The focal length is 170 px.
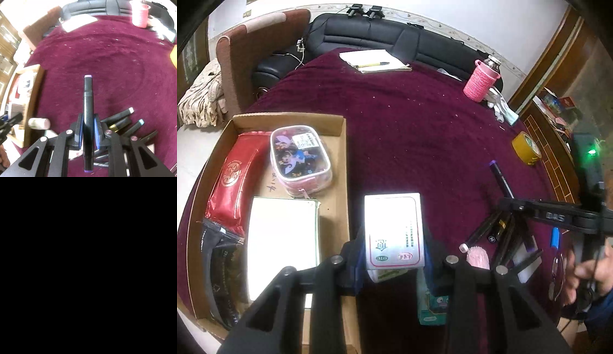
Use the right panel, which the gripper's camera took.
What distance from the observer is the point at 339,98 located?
11.67 inches

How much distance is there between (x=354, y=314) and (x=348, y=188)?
0.149m

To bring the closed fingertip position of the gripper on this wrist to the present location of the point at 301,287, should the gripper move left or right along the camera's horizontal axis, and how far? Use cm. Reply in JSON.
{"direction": "left", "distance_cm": 4.5}

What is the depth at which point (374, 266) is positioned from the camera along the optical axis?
82mm

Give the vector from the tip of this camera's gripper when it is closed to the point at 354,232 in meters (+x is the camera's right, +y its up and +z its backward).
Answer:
(-0.045, -0.021, -0.052)

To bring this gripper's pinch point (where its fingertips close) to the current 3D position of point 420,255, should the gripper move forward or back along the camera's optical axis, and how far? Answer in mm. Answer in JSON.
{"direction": "back", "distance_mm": 45}

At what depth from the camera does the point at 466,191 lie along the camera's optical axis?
26.6 cm

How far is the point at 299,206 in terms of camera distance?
13.4 cm

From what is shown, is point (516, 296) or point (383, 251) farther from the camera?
point (383, 251)

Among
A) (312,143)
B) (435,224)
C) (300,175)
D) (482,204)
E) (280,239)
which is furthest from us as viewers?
(482,204)

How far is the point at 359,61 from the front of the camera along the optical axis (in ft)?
1.323

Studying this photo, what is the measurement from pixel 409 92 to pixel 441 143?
0.593 feet

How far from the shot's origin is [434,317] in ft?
0.442

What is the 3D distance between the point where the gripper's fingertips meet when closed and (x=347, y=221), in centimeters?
5.0

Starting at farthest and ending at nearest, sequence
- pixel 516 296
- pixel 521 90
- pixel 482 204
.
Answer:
pixel 521 90, pixel 482 204, pixel 516 296

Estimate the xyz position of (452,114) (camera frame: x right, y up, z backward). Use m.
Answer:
(0.151, 0.179, -0.385)

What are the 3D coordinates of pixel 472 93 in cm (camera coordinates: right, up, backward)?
(26.8, 31.0, -46.8)

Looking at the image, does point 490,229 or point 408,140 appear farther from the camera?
point 408,140

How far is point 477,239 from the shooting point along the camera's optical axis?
0.211 metres

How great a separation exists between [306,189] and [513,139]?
569 millimetres

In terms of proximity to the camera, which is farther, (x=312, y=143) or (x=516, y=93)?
(x=516, y=93)

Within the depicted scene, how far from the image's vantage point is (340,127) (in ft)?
0.759

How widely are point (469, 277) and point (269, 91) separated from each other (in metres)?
0.447

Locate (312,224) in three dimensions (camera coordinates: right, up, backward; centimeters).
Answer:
(-7.2, -3.5, -13.2)

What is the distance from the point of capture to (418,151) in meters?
0.279

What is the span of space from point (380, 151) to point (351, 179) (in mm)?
69

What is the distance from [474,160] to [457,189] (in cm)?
10.1
